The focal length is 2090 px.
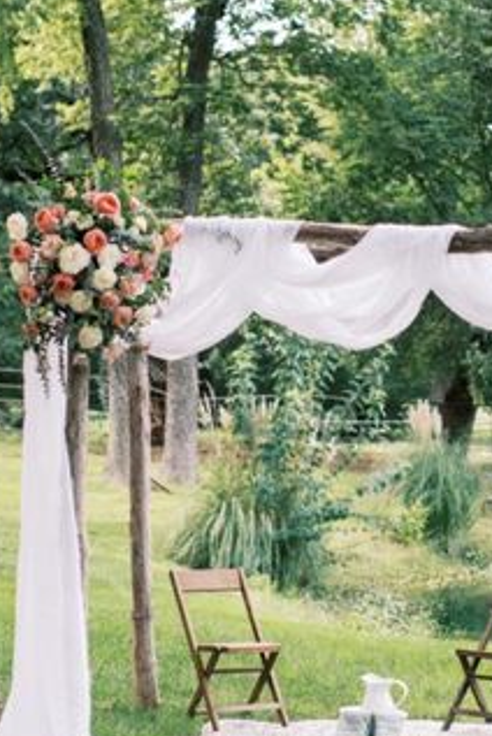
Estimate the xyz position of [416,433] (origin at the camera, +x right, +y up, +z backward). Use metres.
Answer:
(1.96, -0.75, -24.00)

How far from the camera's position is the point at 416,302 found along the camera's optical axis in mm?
12058

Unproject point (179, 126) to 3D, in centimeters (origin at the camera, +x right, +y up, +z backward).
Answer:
(-80, 290, -2511)

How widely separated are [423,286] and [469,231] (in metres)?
0.42

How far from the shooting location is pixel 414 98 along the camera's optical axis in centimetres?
2517

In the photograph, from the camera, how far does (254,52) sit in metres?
25.3

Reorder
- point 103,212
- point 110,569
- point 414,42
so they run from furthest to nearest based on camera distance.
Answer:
point 414,42, point 110,569, point 103,212

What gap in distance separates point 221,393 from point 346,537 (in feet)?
51.7

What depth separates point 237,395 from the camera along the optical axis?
19399mm

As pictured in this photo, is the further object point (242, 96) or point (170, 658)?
point (242, 96)

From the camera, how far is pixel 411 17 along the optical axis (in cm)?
2684

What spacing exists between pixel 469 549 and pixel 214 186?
25.3 feet

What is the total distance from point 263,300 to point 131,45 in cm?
1451

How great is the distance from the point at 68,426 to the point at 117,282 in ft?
2.94

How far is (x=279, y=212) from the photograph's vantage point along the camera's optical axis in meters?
30.5

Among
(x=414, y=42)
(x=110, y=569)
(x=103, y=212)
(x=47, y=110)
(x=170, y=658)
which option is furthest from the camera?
(x=47, y=110)

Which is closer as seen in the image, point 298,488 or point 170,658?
point 170,658

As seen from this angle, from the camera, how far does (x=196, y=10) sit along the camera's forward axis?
81.6ft

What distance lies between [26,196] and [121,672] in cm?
1743

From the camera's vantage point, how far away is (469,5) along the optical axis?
86.8ft

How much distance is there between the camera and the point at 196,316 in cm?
1223

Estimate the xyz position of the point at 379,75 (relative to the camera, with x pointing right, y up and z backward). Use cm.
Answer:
(160, 350, -2491)

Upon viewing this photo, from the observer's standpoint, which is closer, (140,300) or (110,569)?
(140,300)
